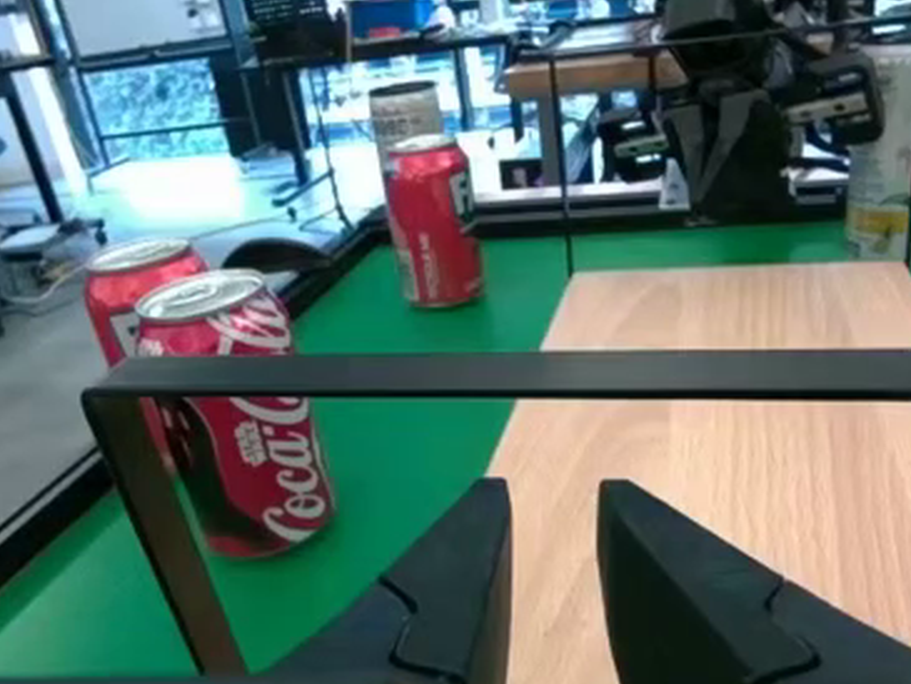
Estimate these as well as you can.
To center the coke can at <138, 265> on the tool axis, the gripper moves 182 mm left and 32 mm down.
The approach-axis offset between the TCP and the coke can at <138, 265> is 302 mm.
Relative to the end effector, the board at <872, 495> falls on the right.
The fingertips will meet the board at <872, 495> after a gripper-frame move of 126 mm right, 80 mm down and 152 mm forward.
